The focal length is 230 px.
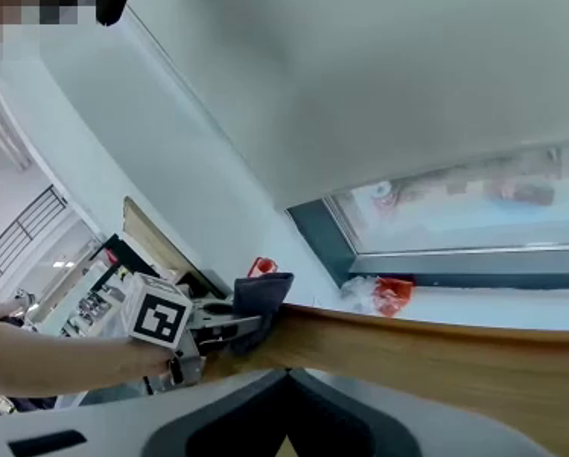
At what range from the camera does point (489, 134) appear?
0.695 ft

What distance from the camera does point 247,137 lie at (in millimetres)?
468

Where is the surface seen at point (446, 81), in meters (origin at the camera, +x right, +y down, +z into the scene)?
(0.183, -0.176, 0.212)

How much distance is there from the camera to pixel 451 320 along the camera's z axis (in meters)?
0.42

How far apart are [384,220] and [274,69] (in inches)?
25.70

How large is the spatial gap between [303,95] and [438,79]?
0.636 feet

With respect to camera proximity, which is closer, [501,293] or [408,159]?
[408,159]

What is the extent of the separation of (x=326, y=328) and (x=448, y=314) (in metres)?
0.35

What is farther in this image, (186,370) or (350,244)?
(350,244)

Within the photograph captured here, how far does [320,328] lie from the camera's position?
1.041 feet

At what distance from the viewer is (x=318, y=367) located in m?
0.26

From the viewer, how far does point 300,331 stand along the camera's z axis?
0.34m

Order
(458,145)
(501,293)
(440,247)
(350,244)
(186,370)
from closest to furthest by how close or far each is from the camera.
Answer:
(458,145)
(186,370)
(501,293)
(440,247)
(350,244)

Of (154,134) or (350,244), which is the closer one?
(154,134)

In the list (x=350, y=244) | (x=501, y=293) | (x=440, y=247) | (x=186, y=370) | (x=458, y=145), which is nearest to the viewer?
(x=458, y=145)

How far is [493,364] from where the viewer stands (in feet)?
0.48

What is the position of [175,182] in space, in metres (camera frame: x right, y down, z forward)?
(-0.222, -0.098, 0.450)

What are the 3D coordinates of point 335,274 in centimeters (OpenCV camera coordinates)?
(15.8, 14.2, 68.7)

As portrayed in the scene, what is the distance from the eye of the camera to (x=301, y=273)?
2.055 feet

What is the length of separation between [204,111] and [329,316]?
0.49m

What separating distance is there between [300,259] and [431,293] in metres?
0.36

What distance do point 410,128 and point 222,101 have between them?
1.165 feet

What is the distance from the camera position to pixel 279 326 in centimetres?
37.1
